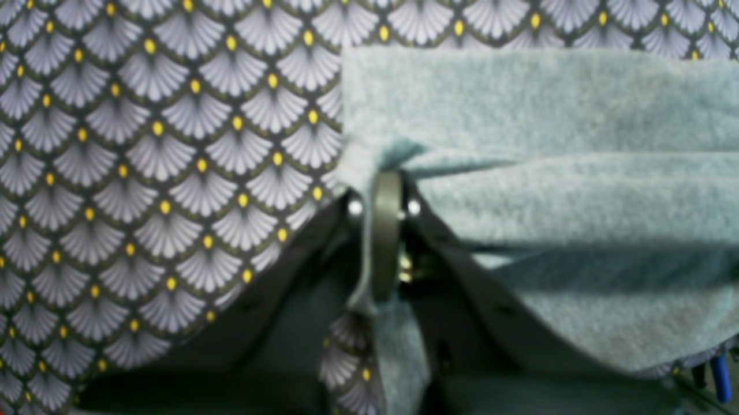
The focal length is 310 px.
Operator: Depth estimate for the surface at (617, 261), please.
a. 16cm
b. 10cm
Robot: a
Operator: How far is the surface at (492, 289) from where the picture was taken?
a. 7cm
b. 4cm
Robot: a
Operator: Q: distance between the surface at (492, 289) and the surface at (661, 292)?
a. 5cm
b. 29cm
c. 16cm
d. 8cm
Robot: c
Operator: i need the depth for the surface at (661, 292)
a. 8cm
b. 4cm
c. 16cm
Robot: c
Operator: What's the distance from my viewpoint to the surface at (166, 67)?
a. 33cm
b. 7cm
c. 15cm
Robot: c
Operator: At what distance from the camera does the surface at (271, 95) appear?
a. 29cm
b. 54cm
c. 16cm
d. 9cm
Robot: c
